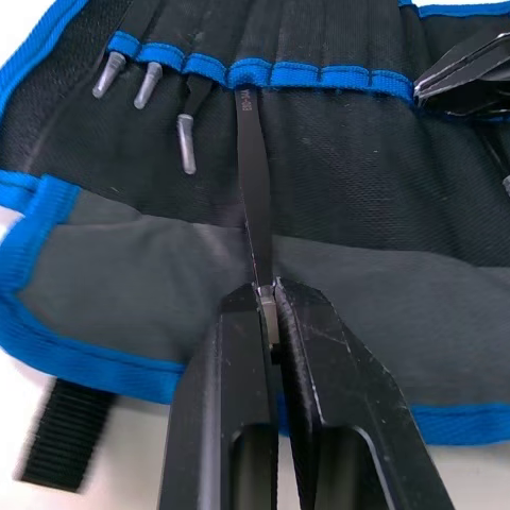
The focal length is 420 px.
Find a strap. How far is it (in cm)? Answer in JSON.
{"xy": [68, 432], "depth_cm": 9.2}
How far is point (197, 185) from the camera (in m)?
0.134
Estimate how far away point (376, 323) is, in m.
0.109
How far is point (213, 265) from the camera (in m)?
0.111
